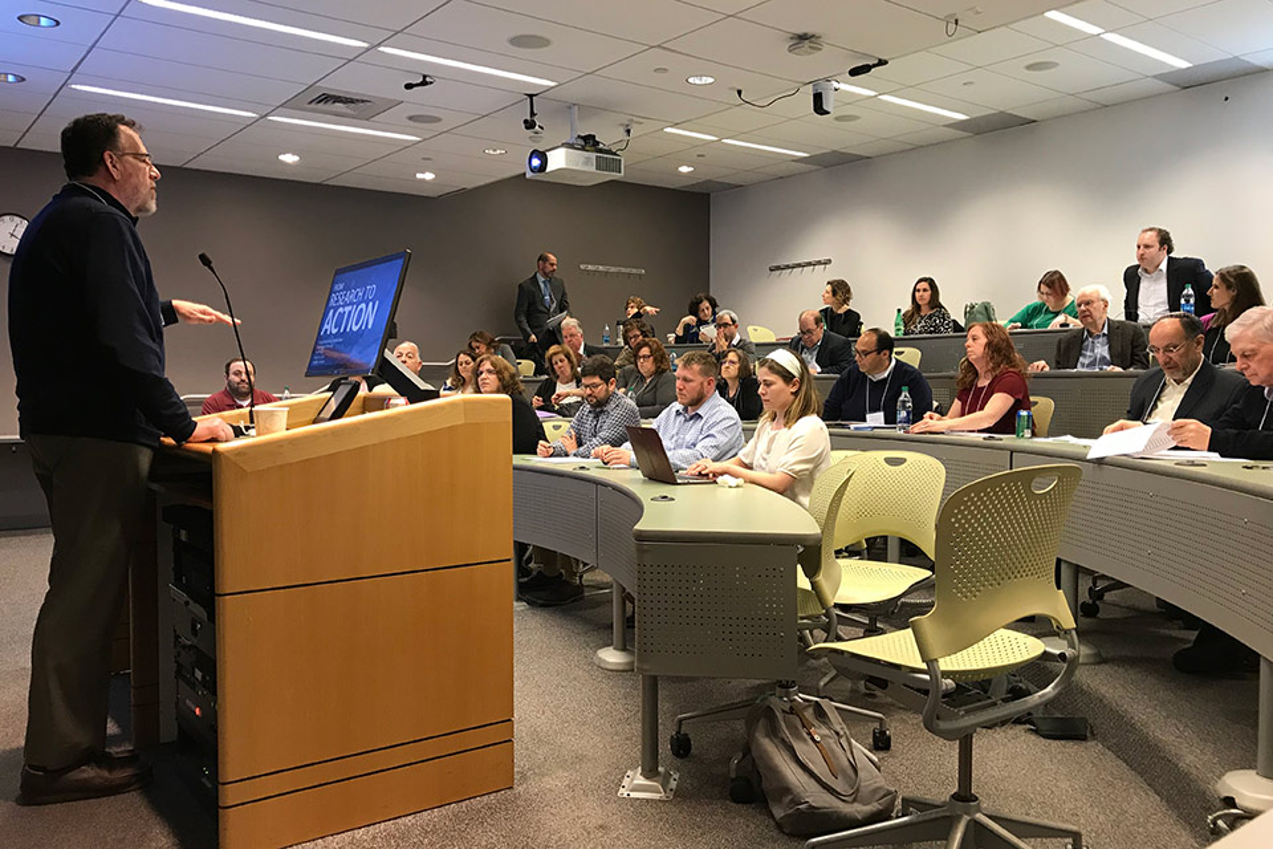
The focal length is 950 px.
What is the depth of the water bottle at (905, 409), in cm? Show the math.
Endpoints: (904, 386), (904, 432)
Actual size ≈ 27.3 cm
Apparent size = 432 - 386 = 46 px
Depth = focal length · actual size / apparent size = 950 · 27.3 / 46 = 563.8 cm
